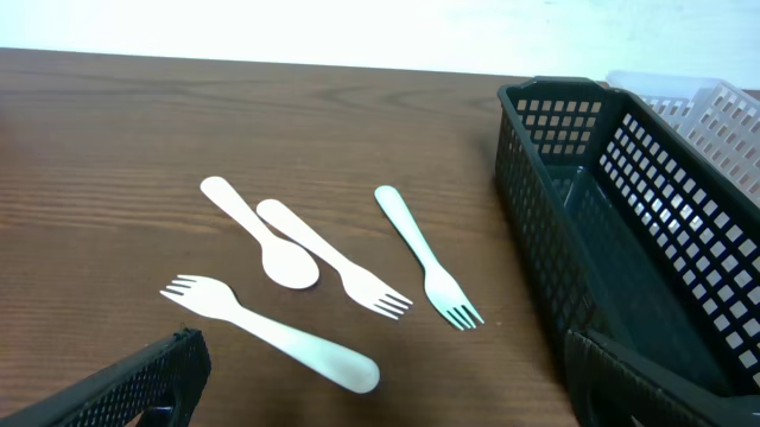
How far away from the fingertips is the white fork located at <202, 294>?
20.8 cm
What lateral offset do the fingertips have to make up to be aligned with the white spoon located at <291, 268>?
6.6 cm left
Suppose you drive the end effector forward by 30 cm. Would you still come up short of the white spoon located at <291, 268>? Answer yes or no.
no
